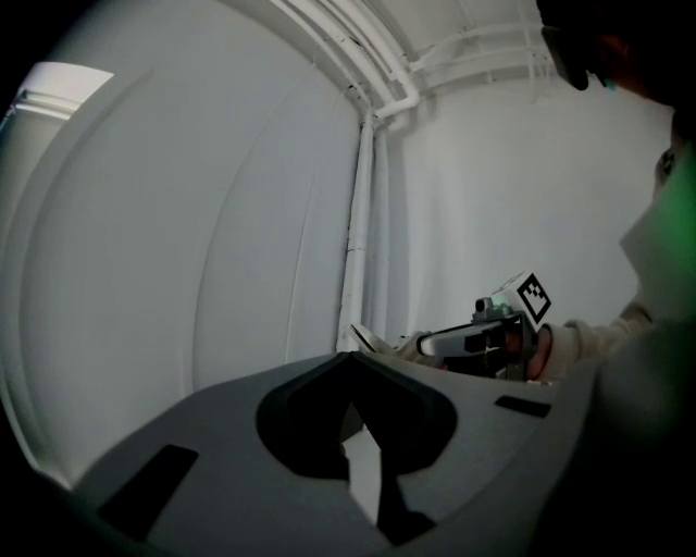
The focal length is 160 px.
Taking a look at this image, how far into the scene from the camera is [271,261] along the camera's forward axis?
46.7cm

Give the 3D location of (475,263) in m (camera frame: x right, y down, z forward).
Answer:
(0.696, -0.072, 0.773)

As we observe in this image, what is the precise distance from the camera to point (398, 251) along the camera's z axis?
1.060 metres

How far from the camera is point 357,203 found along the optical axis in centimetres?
75.2

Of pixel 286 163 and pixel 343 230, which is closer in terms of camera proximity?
pixel 286 163

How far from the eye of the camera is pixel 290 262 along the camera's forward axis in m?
0.522

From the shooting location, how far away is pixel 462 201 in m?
0.867

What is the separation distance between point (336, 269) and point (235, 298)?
16.00 inches

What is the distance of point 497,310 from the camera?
0.592ft

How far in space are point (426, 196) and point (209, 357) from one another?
53.85 inches

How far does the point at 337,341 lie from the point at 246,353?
0.347 meters

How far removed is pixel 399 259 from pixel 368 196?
1.488ft

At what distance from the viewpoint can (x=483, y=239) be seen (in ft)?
2.515

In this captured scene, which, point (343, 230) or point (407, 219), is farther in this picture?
point (407, 219)

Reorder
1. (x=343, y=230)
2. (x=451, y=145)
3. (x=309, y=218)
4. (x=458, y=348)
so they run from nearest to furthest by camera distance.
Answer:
(x=458, y=348) < (x=309, y=218) < (x=343, y=230) < (x=451, y=145)

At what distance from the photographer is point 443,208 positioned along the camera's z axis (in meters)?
0.936

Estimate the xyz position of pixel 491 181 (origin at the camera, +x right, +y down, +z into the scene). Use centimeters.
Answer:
(90.9, -61.6, 76.8)

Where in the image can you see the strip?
[364,339]
